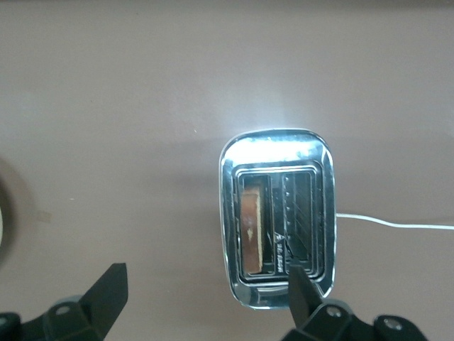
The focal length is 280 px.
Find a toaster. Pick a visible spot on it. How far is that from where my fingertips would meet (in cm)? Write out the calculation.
Where the fingertips would meet: pixel (210, 271), depth ≈ 16.4 cm
Toaster: pixel (312, 153), depth ≈ 35.5 cm
Forward = object depth − fingertip depth = 35.5 − 16.4 = 19.1 cm
Right of the fingertips ≈ 11.9 cm
Down from the fingertips ≈ -8.3 cm
Total distance = √(forward² + right² + down²) = √(19.1² + 11.9² + (-8.3)²) = 24.0 cm
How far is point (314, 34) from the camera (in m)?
0.512
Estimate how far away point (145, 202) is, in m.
0.558
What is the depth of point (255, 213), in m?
0.328
